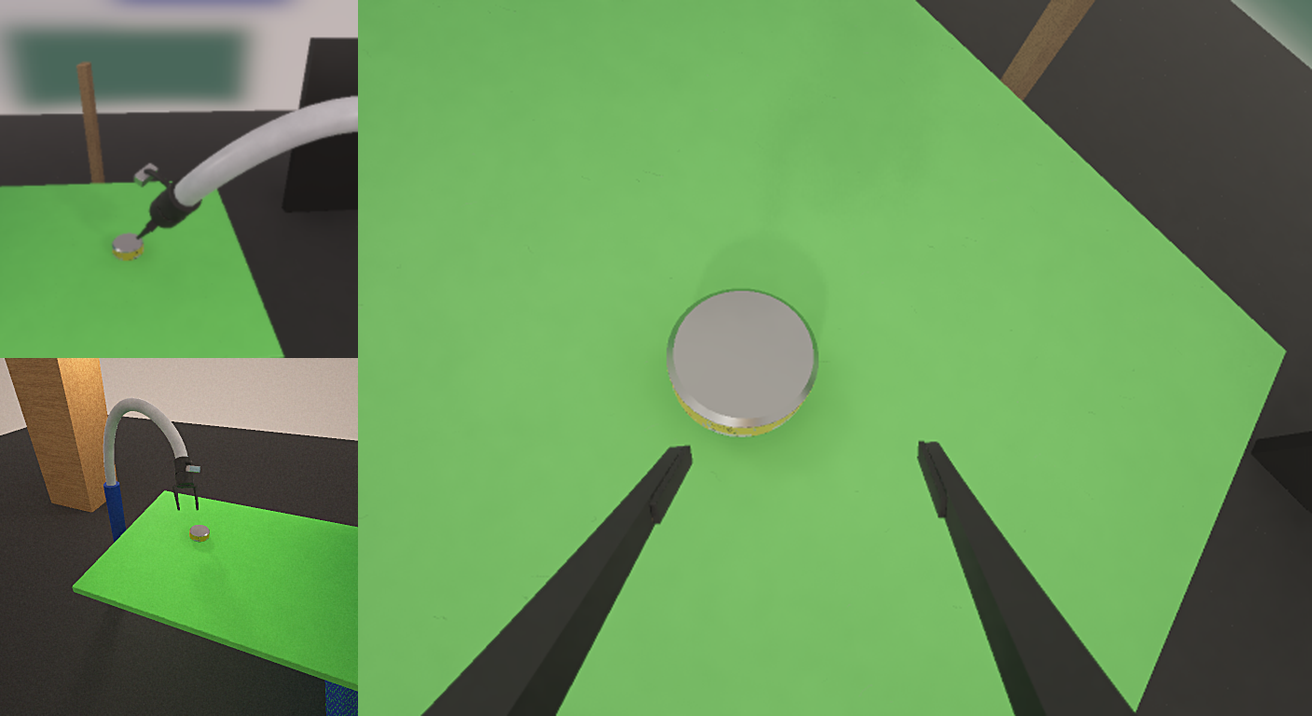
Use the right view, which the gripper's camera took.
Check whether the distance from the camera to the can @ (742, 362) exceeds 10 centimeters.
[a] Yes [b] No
a
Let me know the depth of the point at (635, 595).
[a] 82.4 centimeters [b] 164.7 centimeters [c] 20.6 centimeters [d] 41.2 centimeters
c
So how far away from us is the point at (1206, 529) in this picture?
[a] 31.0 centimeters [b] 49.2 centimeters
a
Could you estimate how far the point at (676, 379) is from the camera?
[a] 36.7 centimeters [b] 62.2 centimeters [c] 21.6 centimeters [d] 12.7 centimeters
c
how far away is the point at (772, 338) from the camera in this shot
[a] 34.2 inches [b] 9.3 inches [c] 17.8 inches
b
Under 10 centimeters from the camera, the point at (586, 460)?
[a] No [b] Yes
a
